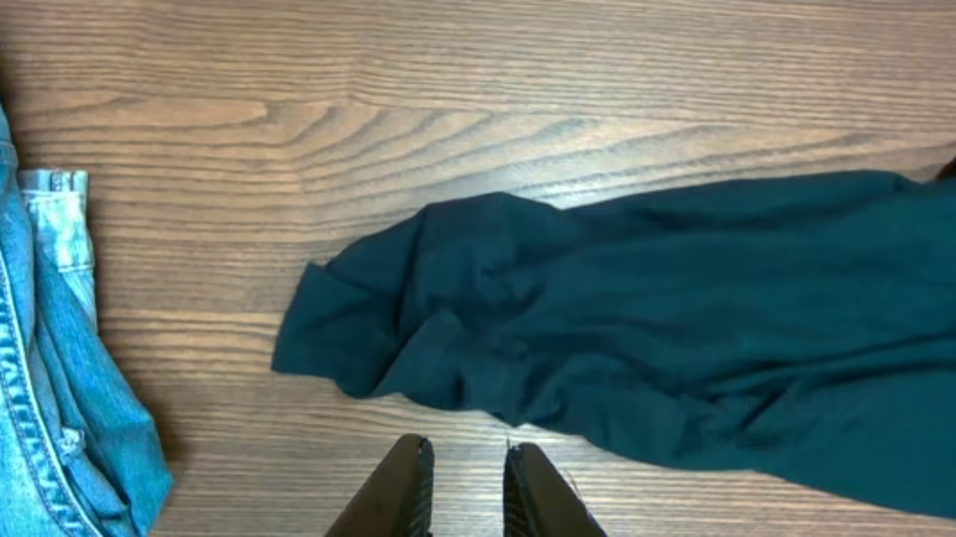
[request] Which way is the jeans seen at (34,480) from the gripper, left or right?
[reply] left
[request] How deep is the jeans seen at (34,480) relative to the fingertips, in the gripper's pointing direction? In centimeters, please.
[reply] 10.8
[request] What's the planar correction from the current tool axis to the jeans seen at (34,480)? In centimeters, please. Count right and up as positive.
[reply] -18.6, -12.1
